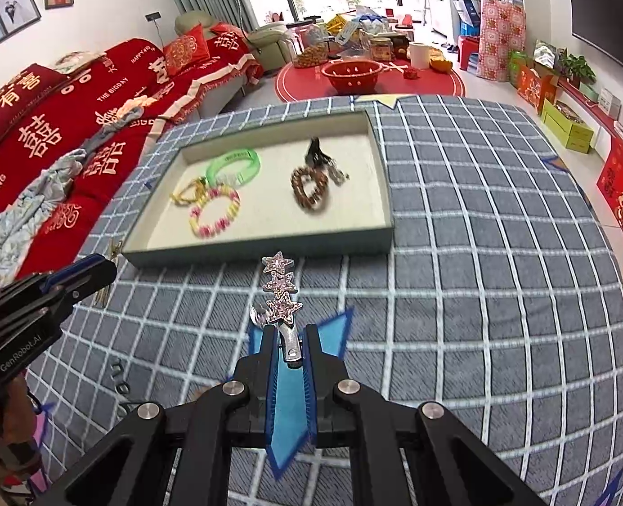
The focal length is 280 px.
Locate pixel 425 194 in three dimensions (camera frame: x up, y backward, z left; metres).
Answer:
(0.062, -0.267, -0.119)

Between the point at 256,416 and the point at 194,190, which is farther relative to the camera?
the point at 194,190

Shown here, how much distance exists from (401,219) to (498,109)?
343 millimetres

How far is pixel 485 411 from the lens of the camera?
0.465ft

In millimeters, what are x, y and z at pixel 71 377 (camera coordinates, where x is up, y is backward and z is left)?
(-148, -212, 286)

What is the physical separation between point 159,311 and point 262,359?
207 mm

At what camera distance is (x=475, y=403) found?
0.147 meters

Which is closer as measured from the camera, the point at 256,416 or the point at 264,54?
the point at 256,416

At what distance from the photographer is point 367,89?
0.685 metres

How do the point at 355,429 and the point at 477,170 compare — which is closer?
the point at 355,429

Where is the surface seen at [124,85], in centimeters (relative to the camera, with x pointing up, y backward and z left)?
(117.6, -130.5, 123.0)

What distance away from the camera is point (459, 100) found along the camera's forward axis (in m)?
0.381

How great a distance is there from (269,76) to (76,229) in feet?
7.357

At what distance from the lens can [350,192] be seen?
0.286m

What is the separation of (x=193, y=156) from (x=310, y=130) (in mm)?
188

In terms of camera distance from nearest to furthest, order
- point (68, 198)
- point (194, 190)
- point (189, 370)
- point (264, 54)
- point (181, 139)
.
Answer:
1. point (189, 370)
2. point (194, 190)
3. point (181, 139)
4. point (68, 198)
5. point (264, 54)

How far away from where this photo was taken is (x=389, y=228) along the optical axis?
20.8 centimetres

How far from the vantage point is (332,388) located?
0.248 feet

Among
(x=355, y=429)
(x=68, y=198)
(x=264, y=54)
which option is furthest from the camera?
(x=264, y=54)

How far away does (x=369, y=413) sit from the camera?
0.062m

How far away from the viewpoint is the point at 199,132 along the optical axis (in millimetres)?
487

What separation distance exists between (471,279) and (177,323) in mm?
264
